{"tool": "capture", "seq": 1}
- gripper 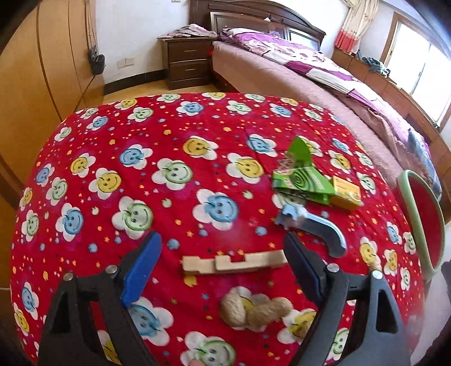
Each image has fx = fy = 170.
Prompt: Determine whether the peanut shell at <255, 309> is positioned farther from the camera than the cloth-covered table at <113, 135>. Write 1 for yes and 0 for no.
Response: 0

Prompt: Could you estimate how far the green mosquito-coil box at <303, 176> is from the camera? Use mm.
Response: About 172mm.

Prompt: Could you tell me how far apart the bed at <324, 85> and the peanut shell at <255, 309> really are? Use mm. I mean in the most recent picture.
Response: ~1081mm

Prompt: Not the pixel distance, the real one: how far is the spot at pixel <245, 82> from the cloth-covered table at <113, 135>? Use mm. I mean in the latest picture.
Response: approx 1079mm

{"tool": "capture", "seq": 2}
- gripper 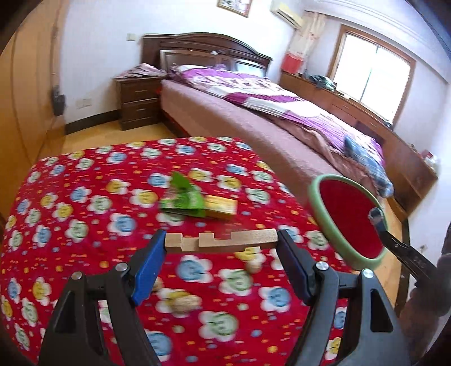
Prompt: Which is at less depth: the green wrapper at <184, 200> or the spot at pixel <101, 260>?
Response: Closer: the spot at pixel <101, 260>

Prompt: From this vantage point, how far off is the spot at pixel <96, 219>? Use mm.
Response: I'd estimate 194mm.

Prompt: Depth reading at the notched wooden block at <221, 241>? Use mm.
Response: Looks like 105mm.

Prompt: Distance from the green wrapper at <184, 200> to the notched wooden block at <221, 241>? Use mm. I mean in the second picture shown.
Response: Roughly 156mm in a straight line.

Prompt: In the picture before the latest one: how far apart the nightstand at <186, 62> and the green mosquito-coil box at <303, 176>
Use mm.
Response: My estimate is 1559mm.

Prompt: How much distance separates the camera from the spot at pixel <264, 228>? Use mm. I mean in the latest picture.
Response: Somewhere near 244mm.

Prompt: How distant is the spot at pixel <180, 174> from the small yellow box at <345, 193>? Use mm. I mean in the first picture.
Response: Around 171mm.

